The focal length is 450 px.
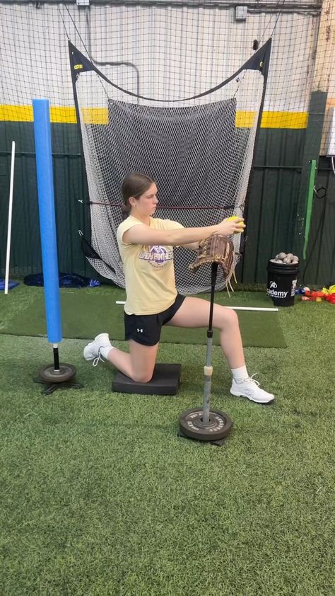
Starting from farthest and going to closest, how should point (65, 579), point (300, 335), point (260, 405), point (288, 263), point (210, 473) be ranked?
point (288, 263)
point (300, 335)
point (260, 405)
point (210, 473)
point (65, 579)

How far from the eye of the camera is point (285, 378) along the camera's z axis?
2.95 metres

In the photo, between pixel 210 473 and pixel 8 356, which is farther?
pixel 8 356

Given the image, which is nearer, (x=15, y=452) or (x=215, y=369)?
(x=15, y=452)

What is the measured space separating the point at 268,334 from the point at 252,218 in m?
1.78

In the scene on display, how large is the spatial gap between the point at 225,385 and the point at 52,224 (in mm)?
1451

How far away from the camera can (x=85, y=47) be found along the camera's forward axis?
15.9ft

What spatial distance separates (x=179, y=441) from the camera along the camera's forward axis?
2248mm

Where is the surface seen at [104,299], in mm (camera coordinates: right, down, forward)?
(-656, 11, 4648)

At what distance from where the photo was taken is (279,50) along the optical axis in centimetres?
477

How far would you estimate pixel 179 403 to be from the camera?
2.62 meters

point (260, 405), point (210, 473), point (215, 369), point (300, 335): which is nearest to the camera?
point (210, 473)

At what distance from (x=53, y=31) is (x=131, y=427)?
4.46 meters

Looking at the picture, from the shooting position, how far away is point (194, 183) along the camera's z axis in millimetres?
4281

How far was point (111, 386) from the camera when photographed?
2805 millimetres

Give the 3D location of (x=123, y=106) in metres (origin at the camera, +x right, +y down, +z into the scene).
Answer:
(-0.40, -1.75, 4.11)

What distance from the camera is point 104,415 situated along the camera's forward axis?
2.48 m

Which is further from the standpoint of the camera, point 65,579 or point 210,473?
point 210,473

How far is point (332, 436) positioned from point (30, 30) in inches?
197

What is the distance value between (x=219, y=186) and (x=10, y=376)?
2556 mm

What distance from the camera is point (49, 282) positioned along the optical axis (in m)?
2.64

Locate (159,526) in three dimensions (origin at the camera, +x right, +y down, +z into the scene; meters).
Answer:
(-0.03, 0.88, 1.72)

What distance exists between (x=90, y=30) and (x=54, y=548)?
16.2 feet
